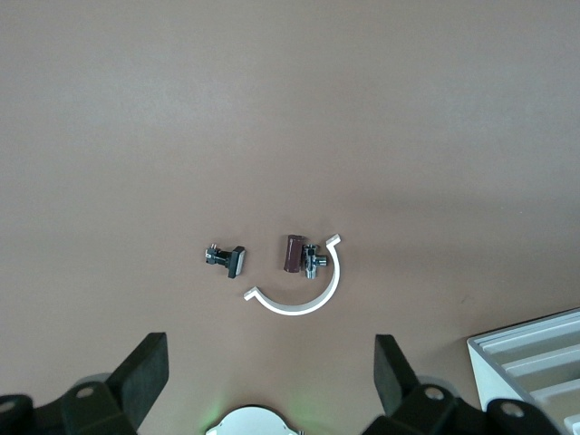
> How far away from the viewer does the spot at column 48, row 198 sit? Write numbers in words.
Sixty centimetres
> Need depth of the spot at column 554, row 261 from the camera. Write numbers in words.
Sixty-three centimetres
> What depth would a depth sensor at the camera report for the spot at column 237, row 300? Write numbers in words.
Sixty-four centimetres
> The spot at column 127, row 186 is how far from the camera? Write numbers in words.
Sixty centimetres
> I'm wondering how far the spot at column 237, row 300 is from the spot at column 177, row 147. Write numbers in words.
Twenty-nine centimetres
> What is the depth value of the spot at column 559, row 182? Write numbers in words.
Sixty centimetres
> Could you estimate how far the spot at column 177, row 147 is from the camera? Write numbers in words.
Fifty-eight centimetres
> Is the spot at column 81, row 273 at less than 28 centimetres from the camera?
No
